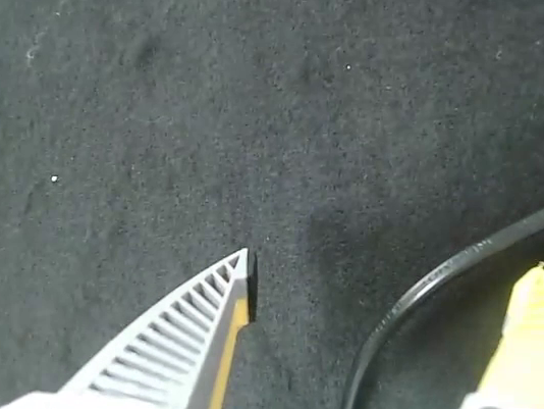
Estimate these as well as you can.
**the surface at column 32, row 187 further from lens than the surface at column 139, row 288
(Y/N)**
Y

**nearer the camera? the surface at column 531, row 350 or the surface at column 358, row 254**
the surface at column 531, row 350

**From the surface at column 456, row 134, how far is the surface at column 479, row 259?**
4.0 centimetres

**From the camera, how far is the surface at column 479, row 259?**
14.0 centimetres

**Looking at this photo, what's the depth of the surface at column 290, row 389?**
16.1 centimetres

